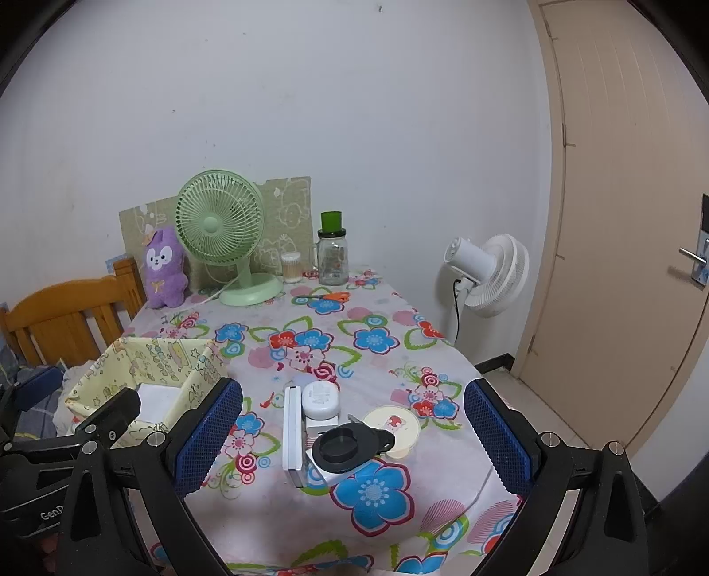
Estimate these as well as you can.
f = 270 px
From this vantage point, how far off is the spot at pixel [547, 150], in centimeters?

About 85.3 cm from the camera.

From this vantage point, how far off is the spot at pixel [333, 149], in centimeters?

About 68.1 cm from the camera.

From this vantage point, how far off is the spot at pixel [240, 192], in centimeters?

About 48.0 cm from the camera.

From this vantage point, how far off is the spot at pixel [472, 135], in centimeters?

About 75.7 cm from the camera.

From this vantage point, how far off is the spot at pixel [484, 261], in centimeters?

About 76.8 cm from the camera.

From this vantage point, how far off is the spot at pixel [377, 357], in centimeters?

About 43.9 cm from the camera.

